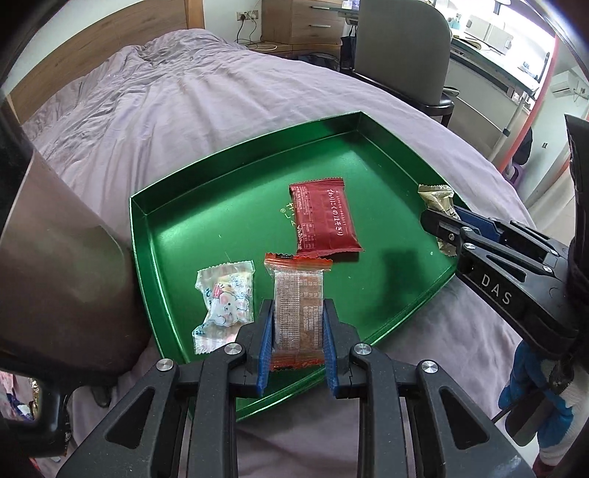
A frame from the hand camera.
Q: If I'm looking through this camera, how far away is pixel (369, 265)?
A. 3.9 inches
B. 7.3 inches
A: B
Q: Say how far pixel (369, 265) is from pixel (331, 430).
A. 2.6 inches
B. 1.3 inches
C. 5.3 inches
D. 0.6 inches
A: C
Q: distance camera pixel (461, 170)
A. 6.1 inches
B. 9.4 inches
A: B
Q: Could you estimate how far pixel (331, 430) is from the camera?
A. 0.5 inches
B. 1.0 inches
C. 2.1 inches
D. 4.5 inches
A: D
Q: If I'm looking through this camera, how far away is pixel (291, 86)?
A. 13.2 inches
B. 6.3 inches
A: A
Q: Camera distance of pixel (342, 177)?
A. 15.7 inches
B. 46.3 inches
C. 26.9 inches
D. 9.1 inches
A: D
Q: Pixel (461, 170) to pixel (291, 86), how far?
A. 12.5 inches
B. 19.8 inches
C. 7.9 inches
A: A
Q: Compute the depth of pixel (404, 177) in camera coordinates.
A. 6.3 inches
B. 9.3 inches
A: B
